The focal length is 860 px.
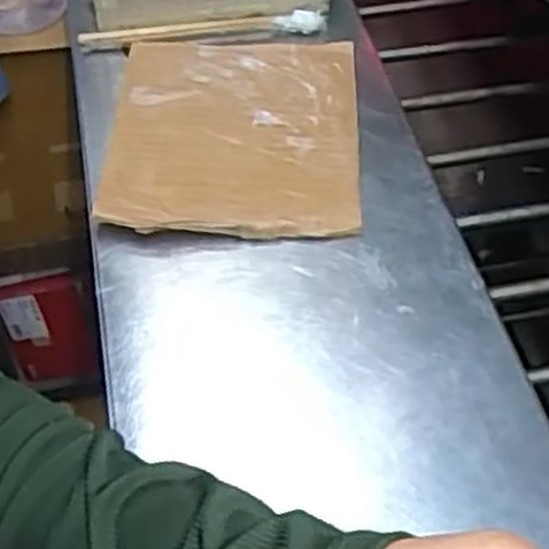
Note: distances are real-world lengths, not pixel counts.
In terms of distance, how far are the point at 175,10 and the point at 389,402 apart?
14.14 inches

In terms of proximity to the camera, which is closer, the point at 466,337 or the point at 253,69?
the point at 466,337

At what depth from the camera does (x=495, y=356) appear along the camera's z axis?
1.676ft

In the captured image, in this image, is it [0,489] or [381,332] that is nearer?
[0,489]

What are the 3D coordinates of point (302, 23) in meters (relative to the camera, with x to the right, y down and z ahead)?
(0.023, -0.202, 0.679)

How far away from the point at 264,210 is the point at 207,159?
6.2cm

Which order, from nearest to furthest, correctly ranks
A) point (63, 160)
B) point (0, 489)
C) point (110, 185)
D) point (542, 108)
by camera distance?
point (0, 489), point (110, 185), point (542, 108), point (63, 160)

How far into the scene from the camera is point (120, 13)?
663mm

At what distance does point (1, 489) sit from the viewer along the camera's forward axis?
346 millimetres

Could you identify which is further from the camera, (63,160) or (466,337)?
(63,160)

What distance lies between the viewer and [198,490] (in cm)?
31.0

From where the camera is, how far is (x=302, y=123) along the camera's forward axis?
0.62 metres

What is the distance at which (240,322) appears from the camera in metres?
0.52

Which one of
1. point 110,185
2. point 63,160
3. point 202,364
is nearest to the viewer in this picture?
point 202,364

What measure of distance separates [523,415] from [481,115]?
0.35 m

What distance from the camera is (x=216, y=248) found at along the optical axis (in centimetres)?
55.4

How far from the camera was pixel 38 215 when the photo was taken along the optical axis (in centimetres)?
98.3

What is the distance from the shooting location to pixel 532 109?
74.7 cm

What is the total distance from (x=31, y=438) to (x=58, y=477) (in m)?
0.03

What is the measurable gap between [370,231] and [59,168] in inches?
18.87

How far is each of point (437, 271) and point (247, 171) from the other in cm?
14.2

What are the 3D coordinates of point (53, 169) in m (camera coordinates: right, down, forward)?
(-0.242, -0.115, 0.932)

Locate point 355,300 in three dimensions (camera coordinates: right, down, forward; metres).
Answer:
(0.049, 0.015, 0.533)
